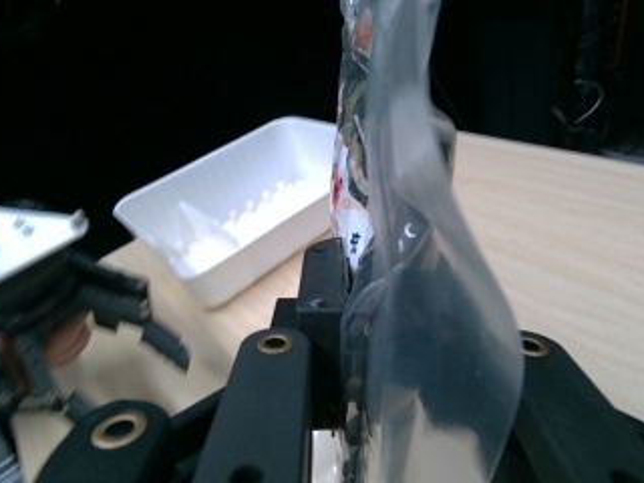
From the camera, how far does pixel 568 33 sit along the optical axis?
1.435 metres

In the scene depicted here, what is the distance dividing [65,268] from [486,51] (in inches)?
54.14

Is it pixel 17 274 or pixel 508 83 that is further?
pixel 508 83

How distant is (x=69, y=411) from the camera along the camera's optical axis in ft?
0.847

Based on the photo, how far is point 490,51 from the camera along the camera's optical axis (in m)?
1.319

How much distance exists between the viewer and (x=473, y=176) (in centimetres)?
49.6

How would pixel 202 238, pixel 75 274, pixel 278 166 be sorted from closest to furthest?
1. pixel 75 274
2. pixel 202 238
3. pixel 278 166

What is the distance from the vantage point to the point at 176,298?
461mm

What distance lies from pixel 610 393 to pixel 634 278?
109 mm

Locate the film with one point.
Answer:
[409,302]

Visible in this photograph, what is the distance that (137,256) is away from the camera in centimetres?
55.3

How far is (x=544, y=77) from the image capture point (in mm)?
1265

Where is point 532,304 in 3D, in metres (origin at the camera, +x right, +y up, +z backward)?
(0.161, -0.049, -0.331)

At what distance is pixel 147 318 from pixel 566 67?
1.662 meters

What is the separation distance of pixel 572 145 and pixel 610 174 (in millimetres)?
1298

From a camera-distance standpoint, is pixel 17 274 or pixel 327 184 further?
pixel 327 184

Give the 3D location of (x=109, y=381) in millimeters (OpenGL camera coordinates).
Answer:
(-187, -123, -388)

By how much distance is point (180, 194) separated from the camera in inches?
19.88
